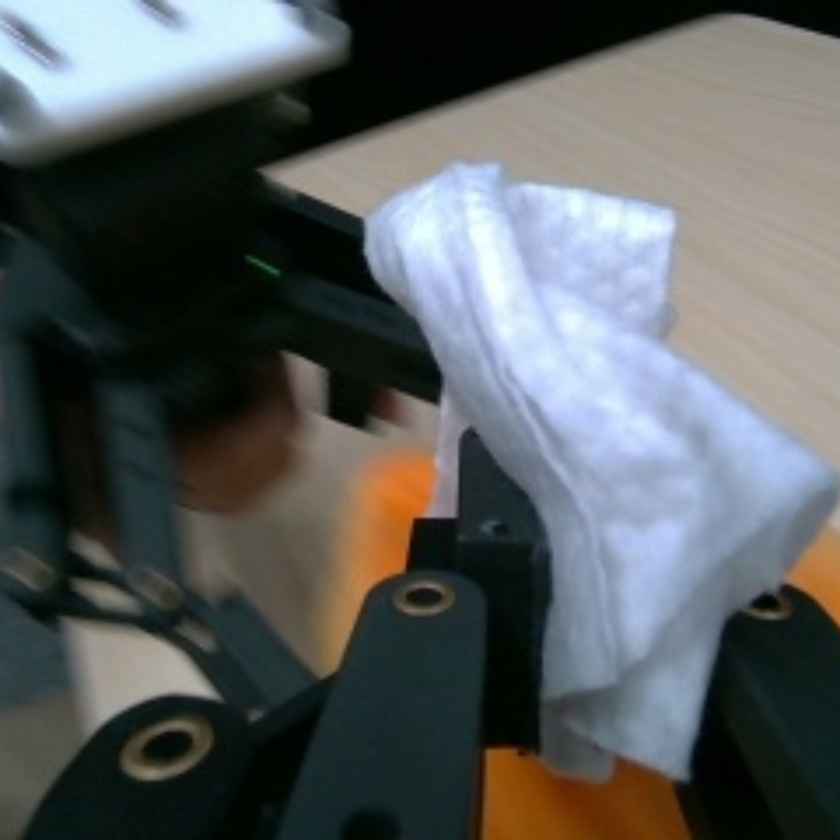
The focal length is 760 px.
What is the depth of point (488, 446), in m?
0.085
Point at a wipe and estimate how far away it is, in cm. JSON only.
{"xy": [680, 495], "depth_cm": 6.7}
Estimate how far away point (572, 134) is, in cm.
49.9
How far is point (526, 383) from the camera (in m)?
0.075
